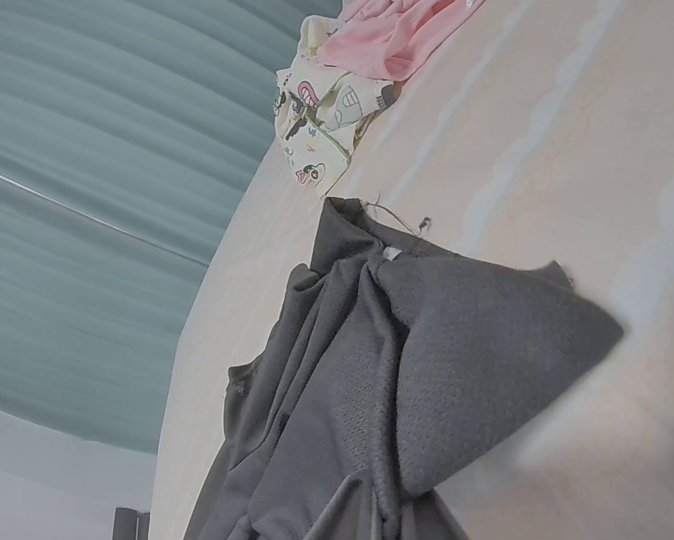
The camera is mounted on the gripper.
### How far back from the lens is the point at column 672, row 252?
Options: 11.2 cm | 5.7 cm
5.7 cm

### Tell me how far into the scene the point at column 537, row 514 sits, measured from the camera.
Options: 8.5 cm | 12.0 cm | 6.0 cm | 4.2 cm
6.0 cm

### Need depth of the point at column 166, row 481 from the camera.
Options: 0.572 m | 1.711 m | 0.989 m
0.572 m

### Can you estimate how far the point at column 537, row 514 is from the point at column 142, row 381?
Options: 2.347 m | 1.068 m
2.347 m

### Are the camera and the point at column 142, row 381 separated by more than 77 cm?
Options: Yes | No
Yes

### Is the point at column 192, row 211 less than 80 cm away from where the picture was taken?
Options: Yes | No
No

